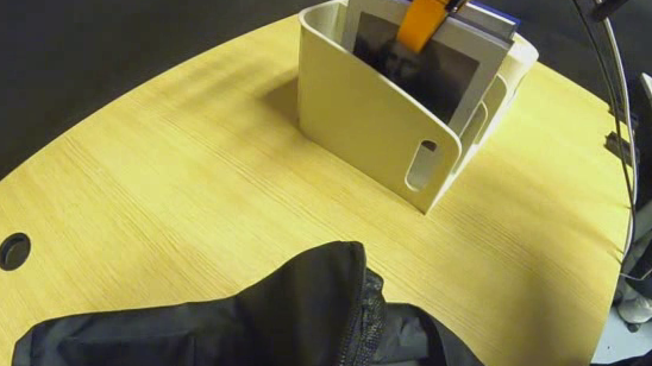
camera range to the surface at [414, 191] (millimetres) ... 452
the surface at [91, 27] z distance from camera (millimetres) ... 409
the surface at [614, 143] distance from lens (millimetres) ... 657
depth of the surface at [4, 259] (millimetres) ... 357
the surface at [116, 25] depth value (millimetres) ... 441
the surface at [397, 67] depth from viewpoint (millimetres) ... 387
